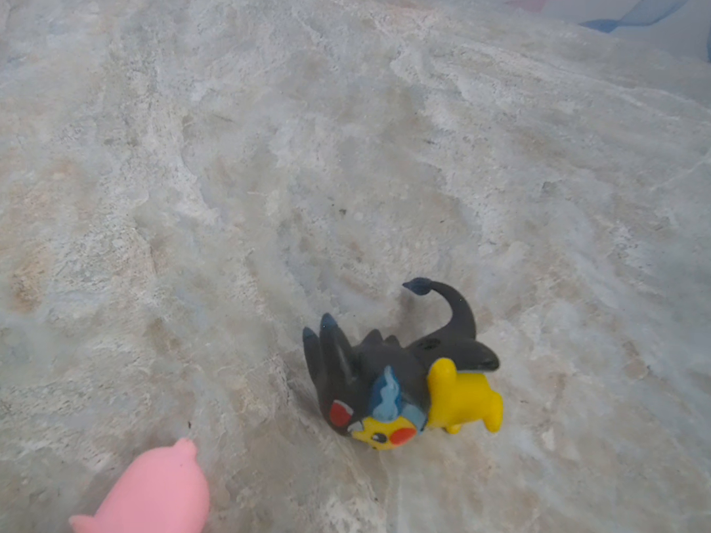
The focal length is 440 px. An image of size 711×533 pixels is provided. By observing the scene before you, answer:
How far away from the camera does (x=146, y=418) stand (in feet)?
0.48

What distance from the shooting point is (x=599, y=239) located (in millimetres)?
263

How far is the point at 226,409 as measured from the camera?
15.8 cm

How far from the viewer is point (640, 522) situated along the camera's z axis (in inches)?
6.85

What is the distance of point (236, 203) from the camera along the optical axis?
0.728ft

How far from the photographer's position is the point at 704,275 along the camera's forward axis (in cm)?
26.2

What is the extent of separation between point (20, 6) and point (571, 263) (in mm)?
385

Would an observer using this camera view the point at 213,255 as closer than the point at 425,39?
Yes

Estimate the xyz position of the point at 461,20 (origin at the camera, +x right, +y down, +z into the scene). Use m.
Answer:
(0.075, -0.175, 0.385)

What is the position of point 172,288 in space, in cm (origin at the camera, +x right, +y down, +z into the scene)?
(-8.2, 0.9, 18.3)

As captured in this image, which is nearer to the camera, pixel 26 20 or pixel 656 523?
pixel 656 523

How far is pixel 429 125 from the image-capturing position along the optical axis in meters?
0.29

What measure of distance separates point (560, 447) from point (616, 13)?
0.42 meters

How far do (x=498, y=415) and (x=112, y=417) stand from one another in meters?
0.14

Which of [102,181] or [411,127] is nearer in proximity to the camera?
[102,181]

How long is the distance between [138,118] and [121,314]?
128 millimetres

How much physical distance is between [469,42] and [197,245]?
266 millimetres

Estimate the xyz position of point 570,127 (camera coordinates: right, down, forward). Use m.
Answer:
(0.128, -0.079, 0.321)

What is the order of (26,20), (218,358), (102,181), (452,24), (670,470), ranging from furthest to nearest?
(452,24)
(26,20)
(102,181)
(670,470)
(218,358)

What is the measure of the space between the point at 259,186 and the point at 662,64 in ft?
1.06

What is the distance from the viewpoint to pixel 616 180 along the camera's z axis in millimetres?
296

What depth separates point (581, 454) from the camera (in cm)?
18.5

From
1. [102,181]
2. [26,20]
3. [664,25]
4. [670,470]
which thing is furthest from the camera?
[664,25]
